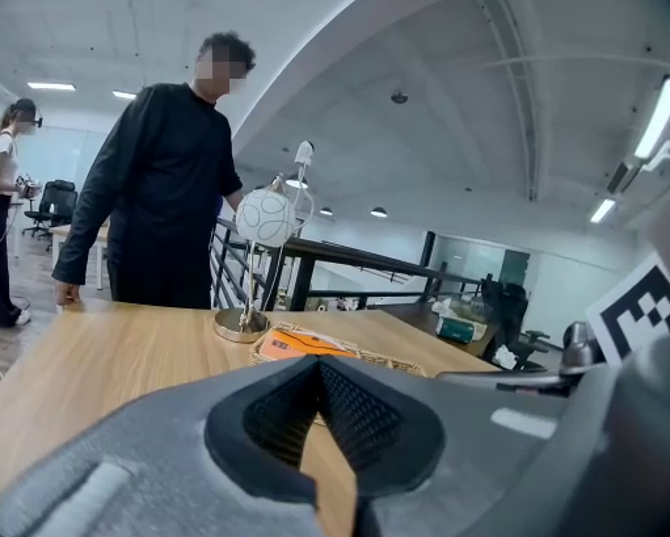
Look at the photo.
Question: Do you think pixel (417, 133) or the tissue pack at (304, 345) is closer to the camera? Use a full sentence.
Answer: When pixel (417, 133) and the tissue pack at (304, 345) are compared by distance to the camera, the closer is the tissue pack at (304, 345).

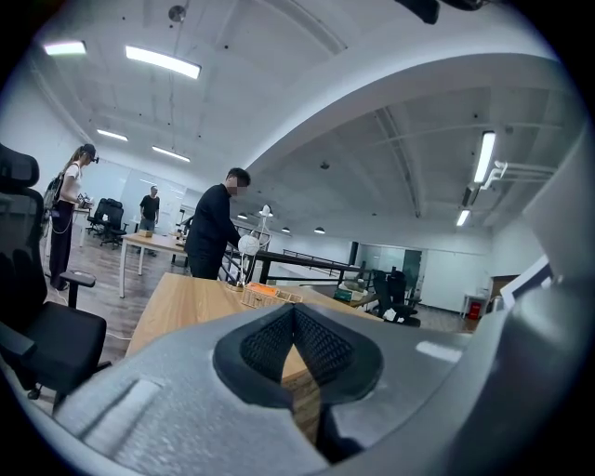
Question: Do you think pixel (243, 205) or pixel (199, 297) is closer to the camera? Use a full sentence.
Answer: When pixel (243, 205) and pixel (199, 297) are compared by distance to the camera, the closer is pixel (199, 297).

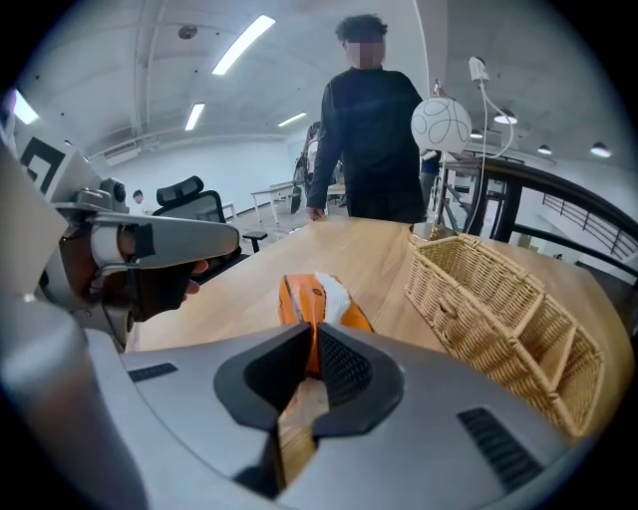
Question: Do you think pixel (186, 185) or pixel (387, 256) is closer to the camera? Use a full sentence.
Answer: When pixel (186, 185) and pixel (387, 256) are compared by distance to the camera, the closer is pixel (387, 256).

